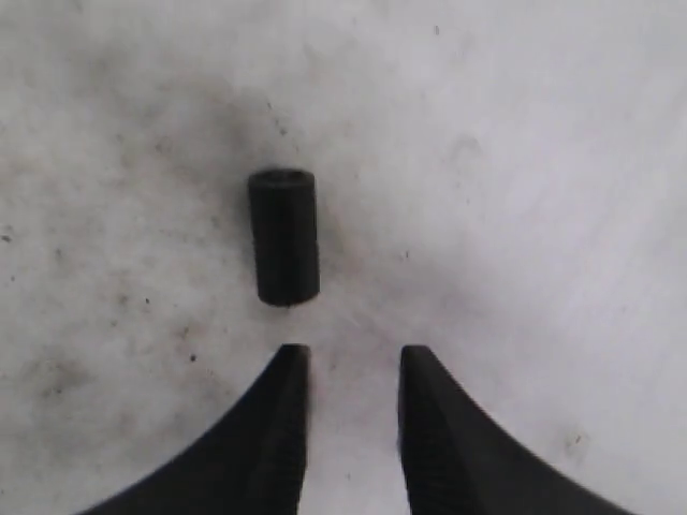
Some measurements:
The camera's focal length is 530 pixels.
the sleeve grip opening: 0.7 in
which nearer the bench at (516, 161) vs the sleeve: the sleeve
